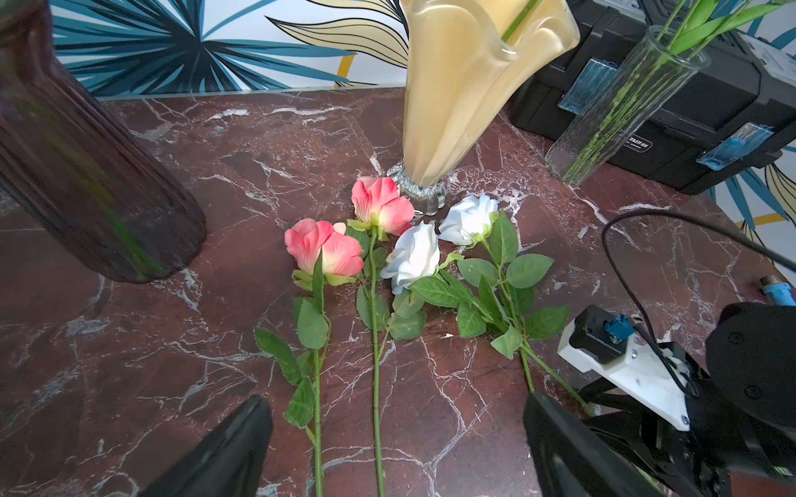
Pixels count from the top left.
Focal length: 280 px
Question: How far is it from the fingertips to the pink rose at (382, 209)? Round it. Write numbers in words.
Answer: twenty-five centimetres

